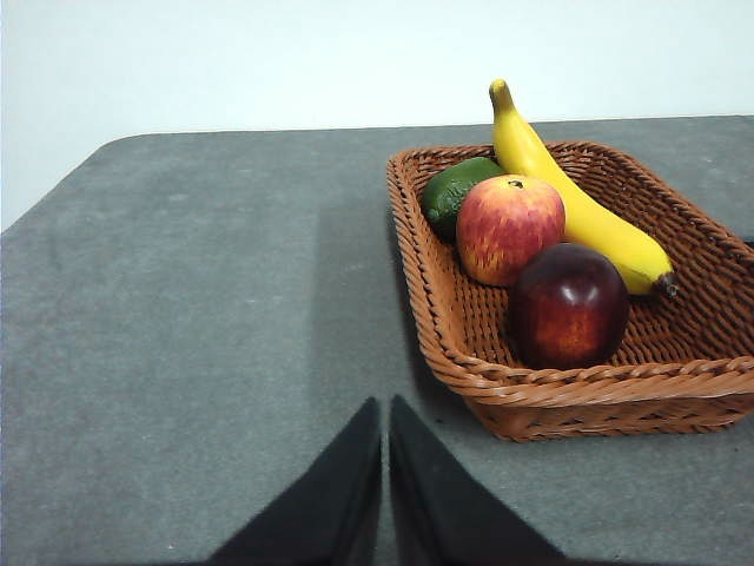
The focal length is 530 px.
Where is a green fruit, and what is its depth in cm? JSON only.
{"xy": [454, 190], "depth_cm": 39.1}
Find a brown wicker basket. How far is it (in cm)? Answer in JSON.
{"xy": [554, 390], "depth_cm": 20.9}
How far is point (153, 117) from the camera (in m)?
0.674
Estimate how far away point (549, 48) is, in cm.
68.0
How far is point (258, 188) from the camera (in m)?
0.534
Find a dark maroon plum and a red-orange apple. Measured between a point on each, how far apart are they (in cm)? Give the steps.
Dark maroon plum: at (568, 304), depth ≈ 26.5 cm
Red-orange apple: at (509, 228), depth ≈ 32.5 cm
Offset in the image plane ≈ 4.7 cm
Depth offset = 32.5 - 26.5 = 6.0 cm
Total distance = √(offset in the image plane² + depth offset²) = √(4.7² + 6.0²) = 7.6 cm
